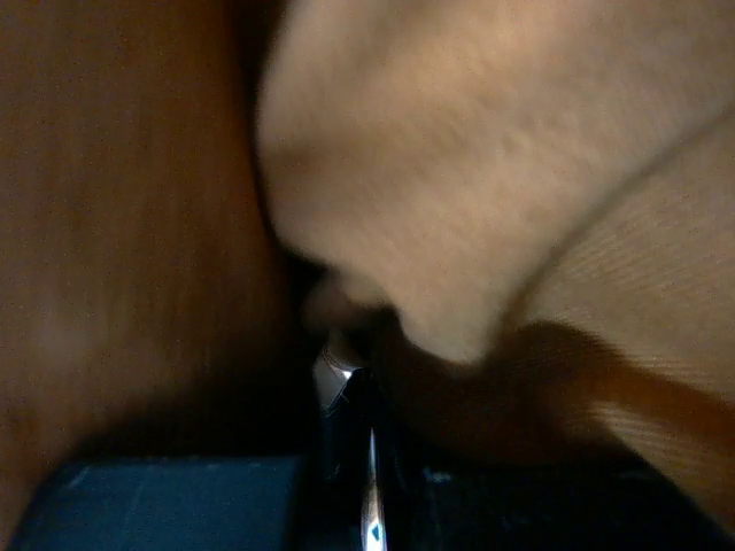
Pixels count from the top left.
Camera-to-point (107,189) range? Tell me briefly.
2.7 inches from the camera.

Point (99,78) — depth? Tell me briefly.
Estimated at 2.4 inches.

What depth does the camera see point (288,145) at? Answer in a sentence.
I'd estimate 3.2 inches.

